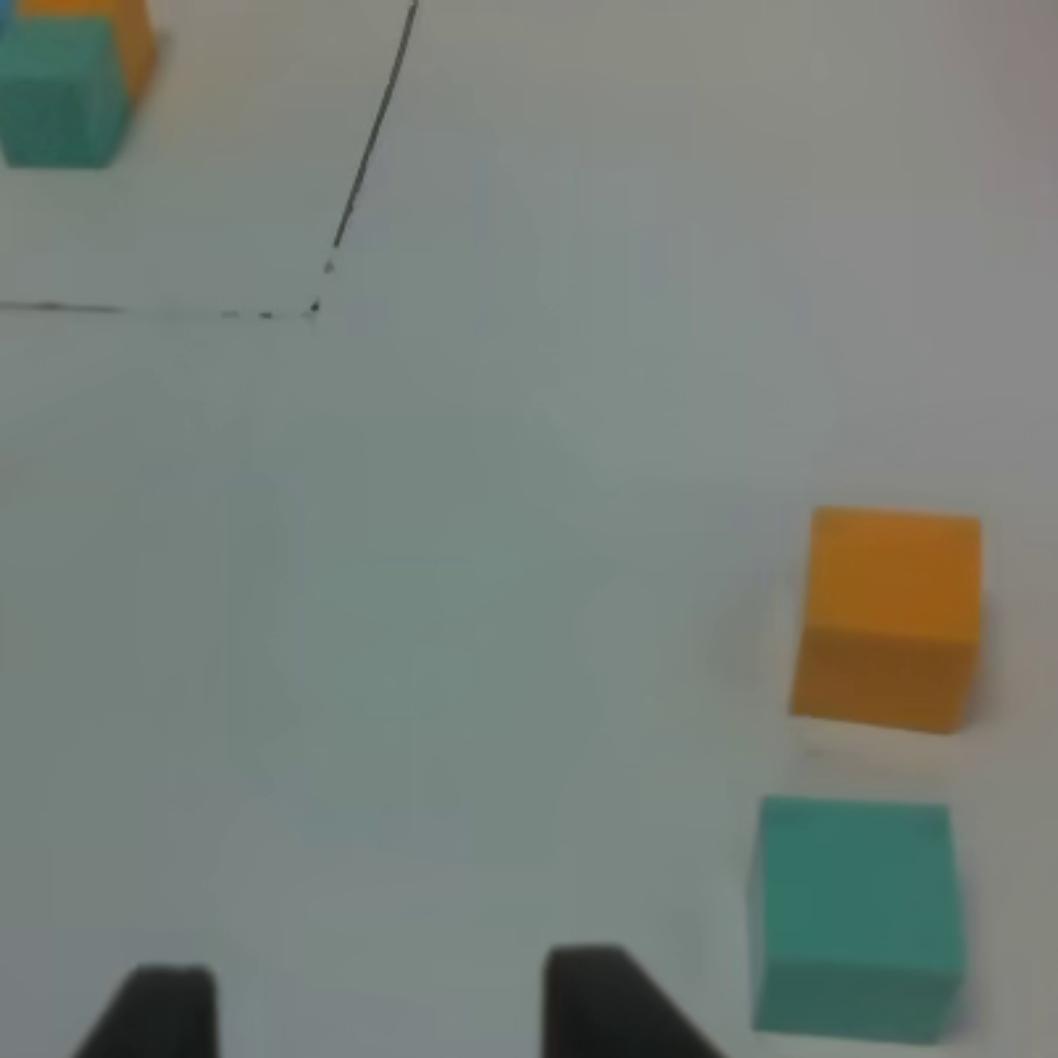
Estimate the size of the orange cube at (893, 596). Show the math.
Physical span: about 5.4 cm
Opposite edges: (881, 725), (902, 510)
Span in the image = sqrt((902 - 881)^2 + (725 - 510)^2) = 216 px
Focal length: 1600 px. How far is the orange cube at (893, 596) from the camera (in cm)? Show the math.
Distance from the camera = focal length * physical span / span in the image = 1600 * 5.4 / 216 = 40.0 cm
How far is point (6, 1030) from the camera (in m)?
0.385
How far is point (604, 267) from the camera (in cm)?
53.6
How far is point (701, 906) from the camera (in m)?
0.386
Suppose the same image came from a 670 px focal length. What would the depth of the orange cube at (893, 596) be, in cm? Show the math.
Distance from the camera = focal length * physical span / span in the image = 670 * 5.4 / 216 = 16.8 cm
